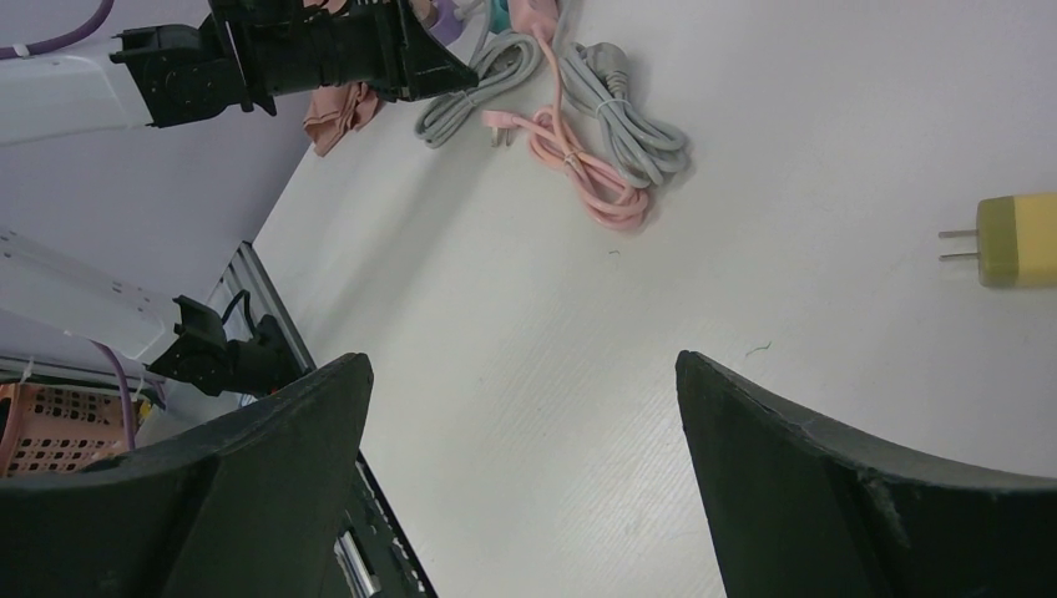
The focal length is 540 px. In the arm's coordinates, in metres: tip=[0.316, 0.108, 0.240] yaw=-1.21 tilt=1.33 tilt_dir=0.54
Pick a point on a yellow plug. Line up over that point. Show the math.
Yellow plug: at (1016, 239)
Where the gripper would land: (750, 447)
Offset right in the picture ≈ 0.143 m
Offset up in the picture ≈ 0.082 m
Picture right, in the arm's axes = (cos(yaw), sin(yaw)) = (cos(-1.21), sin(-1.21)) = (0.353, -0.936)
Picture up, in the arm's axes = (-sin(yaw), cos(yaw)) = (0.936, 0.353)
Move = offset right · picture right + offset up · picture up = 0.143 · (0.353, -0.936) + 0.082 · (0.936, 0.353) = (0.127, -0.105) m
Goal = tip + move = (0.316, 0.108) + (0.127, -0.105) = (0.443, 0.003) m
Distance to move = √(0.127² + (-0.105)²) = 0.165 m
Lined up already (within 0.02 m)? 0.165 ≥ 0.02, so no
